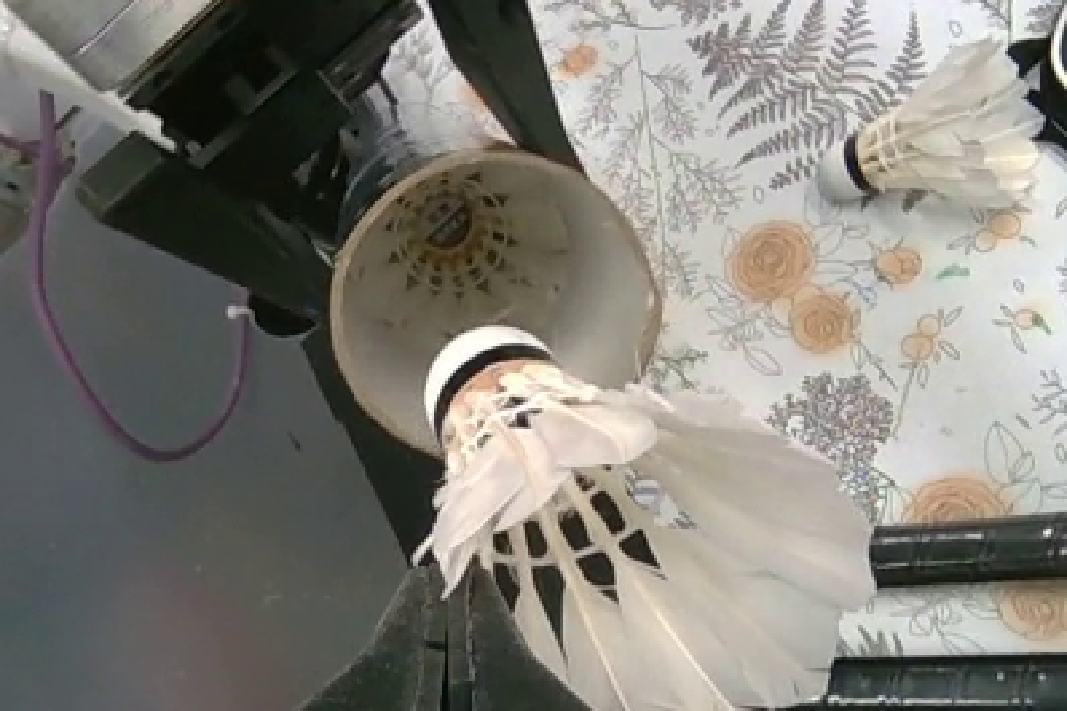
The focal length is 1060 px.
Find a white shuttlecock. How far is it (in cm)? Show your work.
Pixel: (958, 140)
Opposite edges: (899, 105), (980, 205)
Span in the image = √((980 - 899)² + (205 - 105)²) = 129 px
True span ≈ 5.1 cm
Depth = focal length · true span / span in the image = 1060 · 5.1 / 129 = 41.9 cm
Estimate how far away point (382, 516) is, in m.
0.58
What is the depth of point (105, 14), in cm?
17.9
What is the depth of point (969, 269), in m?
0.44
